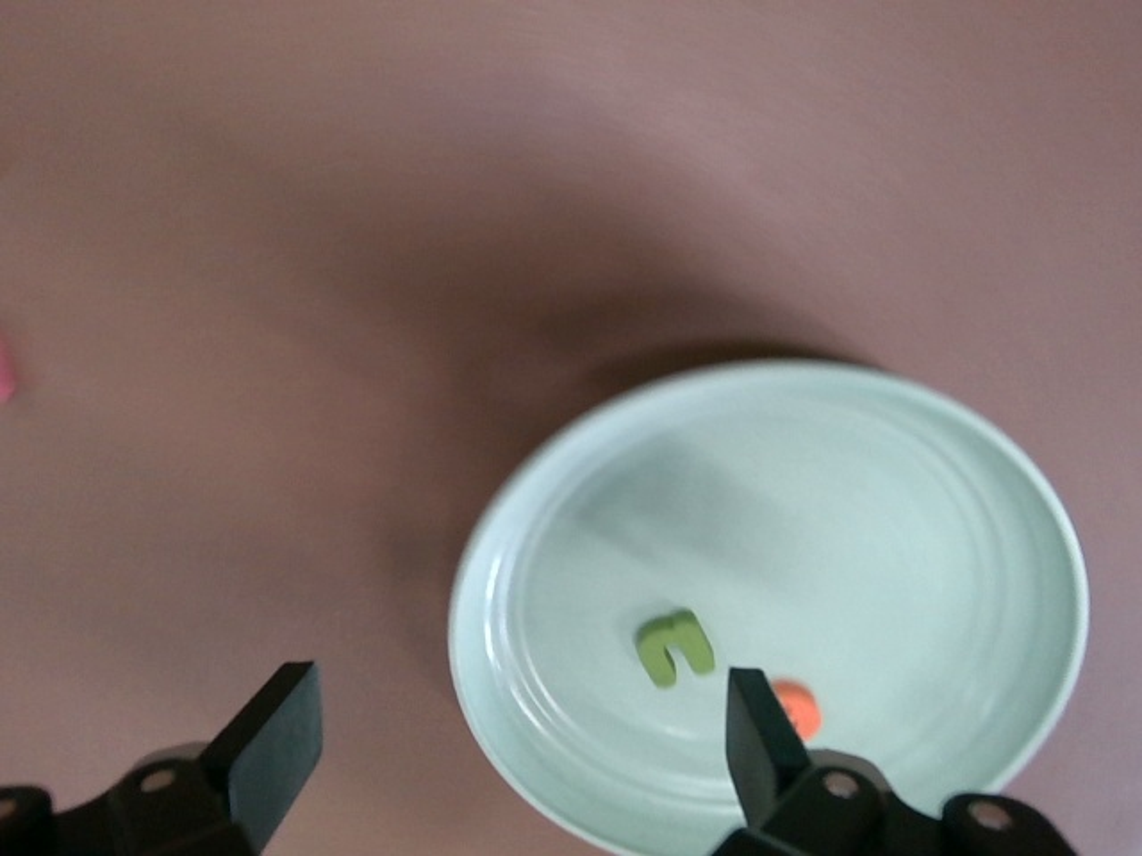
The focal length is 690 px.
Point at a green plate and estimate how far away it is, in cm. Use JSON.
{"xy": [891, 482], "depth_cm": 21.9}
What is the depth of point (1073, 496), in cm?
22.2
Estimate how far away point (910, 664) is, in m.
0.24
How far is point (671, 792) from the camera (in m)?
0.26
